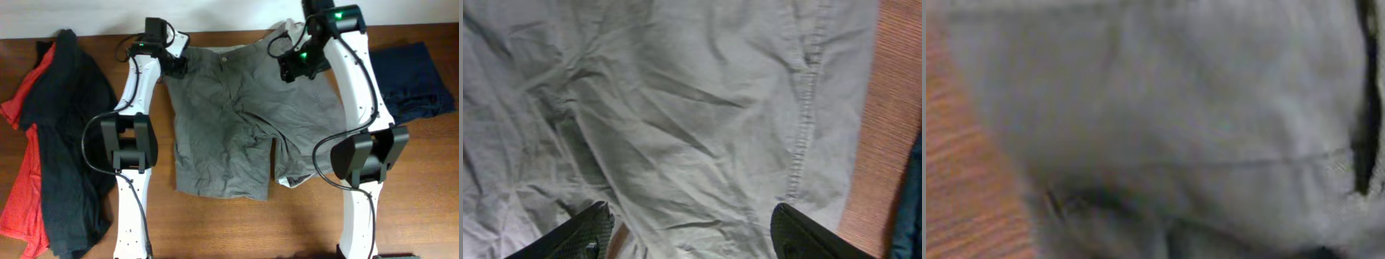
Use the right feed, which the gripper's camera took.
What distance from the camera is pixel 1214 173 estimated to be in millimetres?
110

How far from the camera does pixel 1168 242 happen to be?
4.43 inches

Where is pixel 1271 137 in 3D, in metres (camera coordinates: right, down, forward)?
(0.027, 0.002, 0.110)

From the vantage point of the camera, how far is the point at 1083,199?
0.113m

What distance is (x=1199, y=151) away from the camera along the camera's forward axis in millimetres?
110

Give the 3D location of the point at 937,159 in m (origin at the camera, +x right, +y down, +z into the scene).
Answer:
(-0.048, 0.006, 0.114)

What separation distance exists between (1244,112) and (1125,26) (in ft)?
0.111

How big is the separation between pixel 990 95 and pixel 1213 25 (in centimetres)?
5.3

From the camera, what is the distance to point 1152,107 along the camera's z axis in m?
0.110

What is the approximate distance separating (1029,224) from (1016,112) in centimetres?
2.5

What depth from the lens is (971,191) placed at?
0.372ft

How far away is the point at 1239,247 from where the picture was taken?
11.2cm

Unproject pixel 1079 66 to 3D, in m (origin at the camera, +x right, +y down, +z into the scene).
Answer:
(-0.017, -0.015, 0.111)

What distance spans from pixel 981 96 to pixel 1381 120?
0.311 ft

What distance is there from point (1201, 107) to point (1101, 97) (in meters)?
0.023

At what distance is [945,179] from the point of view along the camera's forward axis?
0.114 meters

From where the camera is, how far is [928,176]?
0.115 meters

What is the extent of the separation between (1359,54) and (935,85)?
9.9 centimetres
